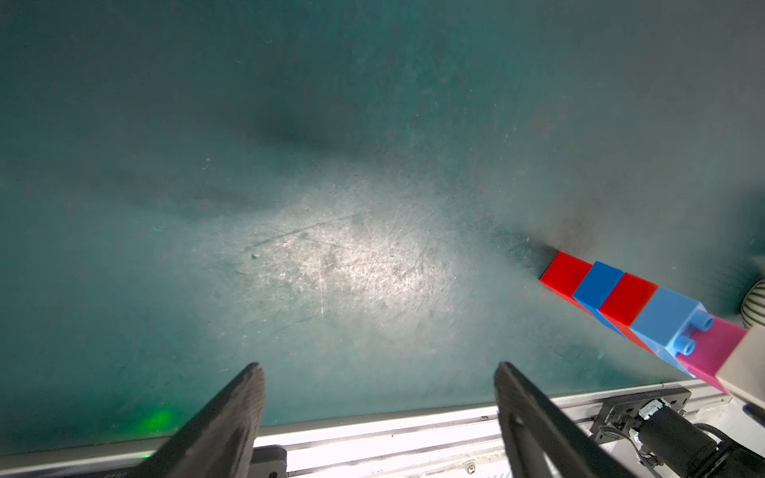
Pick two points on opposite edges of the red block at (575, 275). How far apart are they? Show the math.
Physical span ~ 3.3 cm
Edges: (562, 297), (584, 261)
Span in pixels = sqrt((584 - 562)**2 + (297 - 261)**2) = 42 px
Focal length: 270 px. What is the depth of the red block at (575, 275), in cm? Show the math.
Depth = focal length * physical span / span in pixels = 270 * 3.3 / 42 = 21.2 cm
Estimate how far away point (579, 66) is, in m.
0.188
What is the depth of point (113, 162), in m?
0.127
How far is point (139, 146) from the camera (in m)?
0.129
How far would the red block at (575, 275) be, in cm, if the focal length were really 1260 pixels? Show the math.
Depth = focal length * physical span / span in pixels = 1260 * 3.3 / 42 = 99.0 cm
